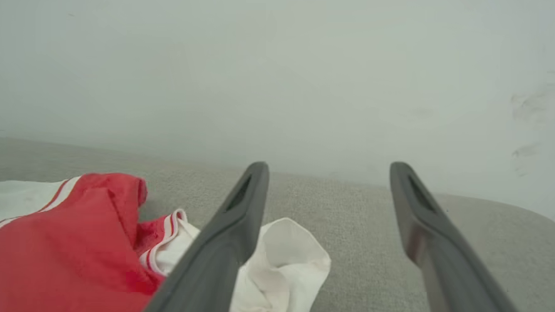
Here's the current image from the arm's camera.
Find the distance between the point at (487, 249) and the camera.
Approximately 30 cm
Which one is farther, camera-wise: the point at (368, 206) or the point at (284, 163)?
The point at (284, 163)
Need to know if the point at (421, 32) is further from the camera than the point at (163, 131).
No
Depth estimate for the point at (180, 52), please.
Approximately 58 cm
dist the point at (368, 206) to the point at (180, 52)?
Approximately 44 cm
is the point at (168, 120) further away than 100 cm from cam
No
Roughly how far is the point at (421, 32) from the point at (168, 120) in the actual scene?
Approximately 51 cm
